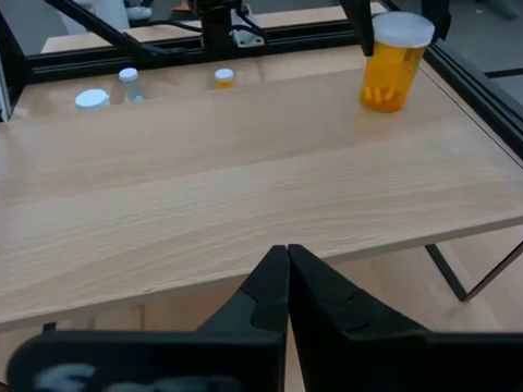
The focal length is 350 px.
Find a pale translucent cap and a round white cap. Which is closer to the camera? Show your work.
Pale translucent cap: pixel (403, 31), depth ≈ 24.7 cm
Round white cap: pixel (93, 97), depth ≈ 44.0 cm
Comparison: 24.7 < 44.0
Closer to the camera: pale translucent cap
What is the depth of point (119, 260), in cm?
21.0
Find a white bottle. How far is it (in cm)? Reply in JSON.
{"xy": [130, 72], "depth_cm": 52.3}
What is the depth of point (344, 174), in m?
0.248
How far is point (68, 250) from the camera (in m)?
0.216
